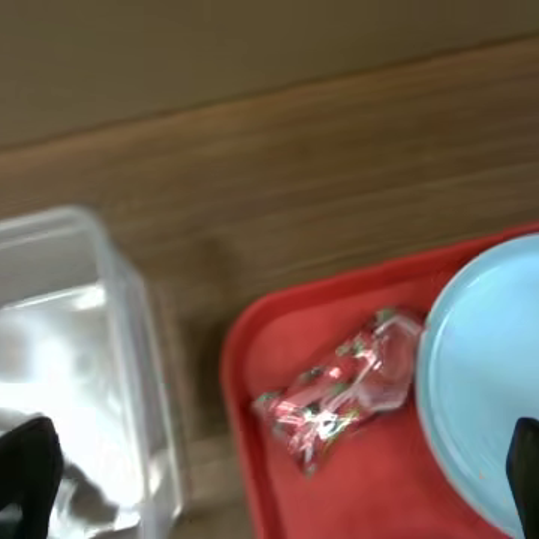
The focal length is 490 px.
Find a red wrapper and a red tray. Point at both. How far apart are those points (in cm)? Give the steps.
Red wrapper: pixel (355, 387), depth ≈ 28.4 cm
Red tray: pixel (379, 493), depth ≈ 29.3 cm
Difference across the image ≈ 6.9 cm
Depth difference = 29.3 - 28.4 = 0.9 cm
Straight-line distance = √(difference across the image² + depth difference²) = √(6.9² + 0.9²) = 7.0 cm
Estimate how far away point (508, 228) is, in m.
0.323
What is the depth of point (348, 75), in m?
0.361
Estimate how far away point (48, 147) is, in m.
0.362
